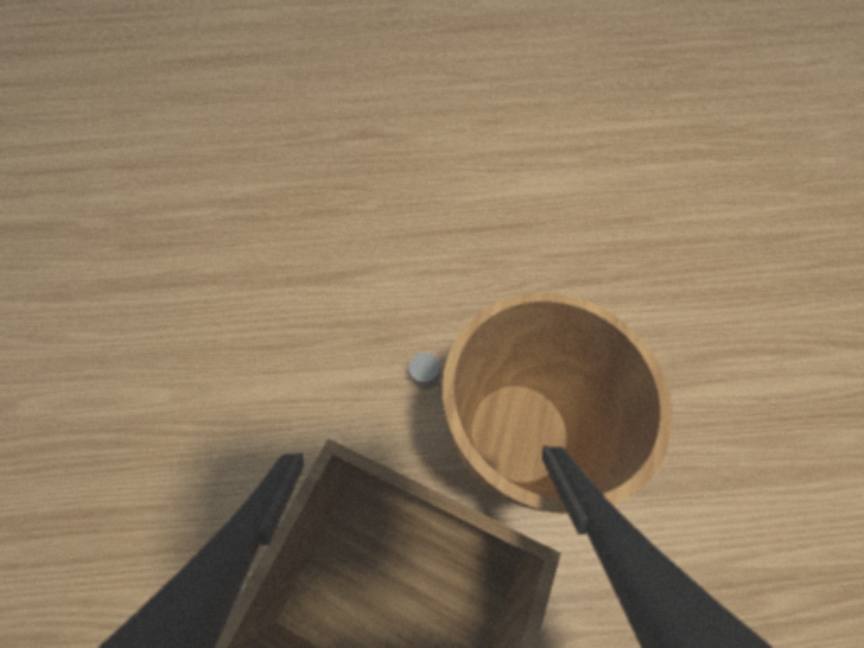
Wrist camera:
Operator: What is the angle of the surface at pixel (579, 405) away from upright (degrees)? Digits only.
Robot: 13
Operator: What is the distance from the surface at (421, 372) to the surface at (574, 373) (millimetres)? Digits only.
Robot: 77
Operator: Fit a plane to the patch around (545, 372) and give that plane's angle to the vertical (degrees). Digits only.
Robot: 13
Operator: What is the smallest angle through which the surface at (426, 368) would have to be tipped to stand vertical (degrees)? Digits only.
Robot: 89
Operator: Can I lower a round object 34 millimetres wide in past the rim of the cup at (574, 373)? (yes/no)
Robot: yes
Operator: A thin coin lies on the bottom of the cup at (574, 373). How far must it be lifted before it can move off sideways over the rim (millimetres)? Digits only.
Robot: 75
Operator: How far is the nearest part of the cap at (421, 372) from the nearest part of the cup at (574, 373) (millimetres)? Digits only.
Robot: 18
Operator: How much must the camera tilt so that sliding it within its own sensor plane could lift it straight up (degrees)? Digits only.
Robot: 63
